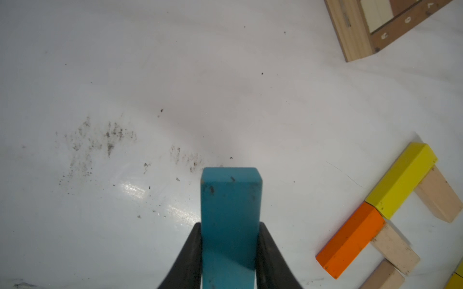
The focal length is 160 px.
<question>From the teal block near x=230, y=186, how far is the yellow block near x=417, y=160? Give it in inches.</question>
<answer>About 9.5 inches</answer>
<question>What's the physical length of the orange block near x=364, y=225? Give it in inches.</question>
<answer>About 3.4 inches</answer>
